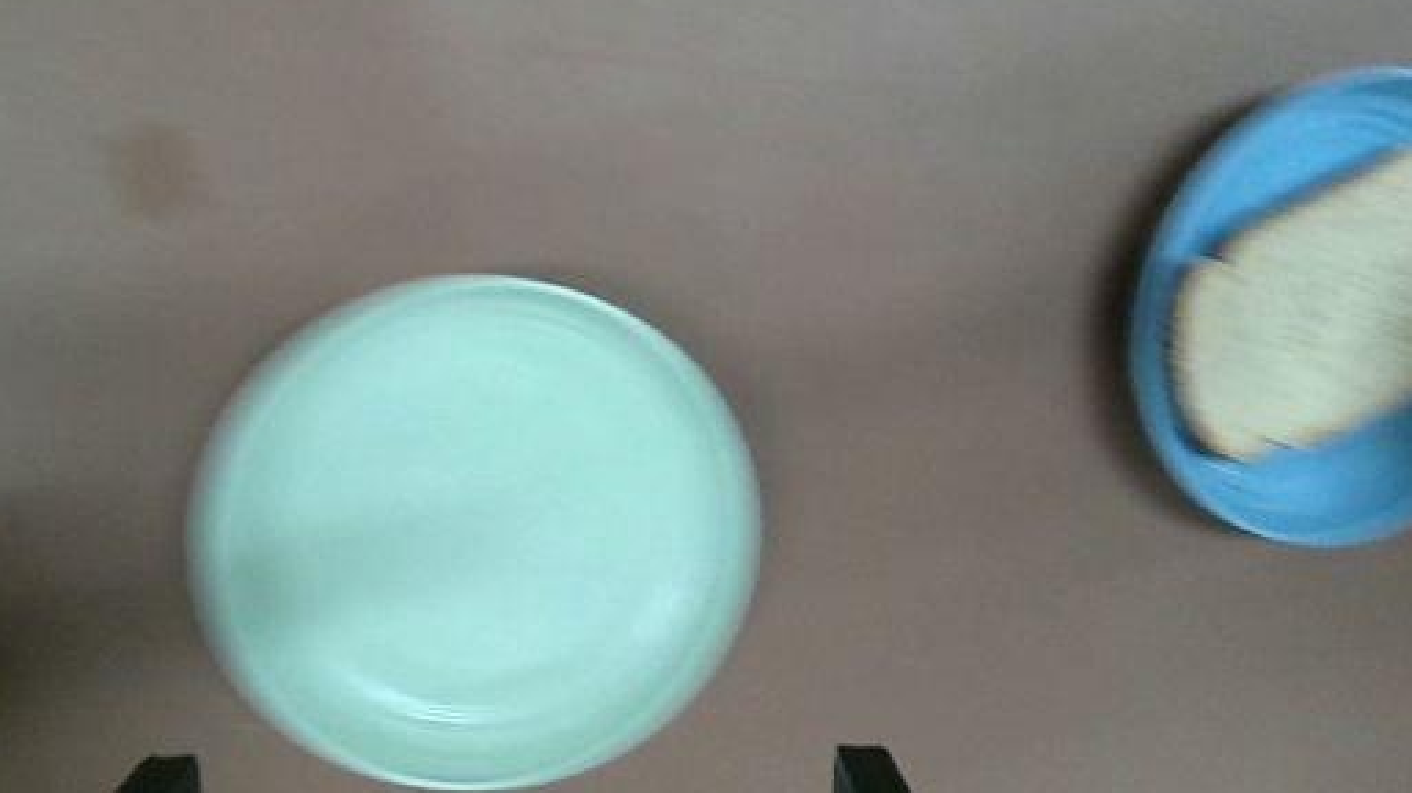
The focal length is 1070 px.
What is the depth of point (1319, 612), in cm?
49.6
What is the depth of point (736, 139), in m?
0.403
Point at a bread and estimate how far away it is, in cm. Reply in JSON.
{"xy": [1319, 320], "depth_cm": 44.1}
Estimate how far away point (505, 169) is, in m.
0.390
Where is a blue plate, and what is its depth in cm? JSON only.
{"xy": [1383, 477], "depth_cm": 46.6}
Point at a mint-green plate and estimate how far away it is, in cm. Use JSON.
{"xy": [477, 510], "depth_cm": 40.7}
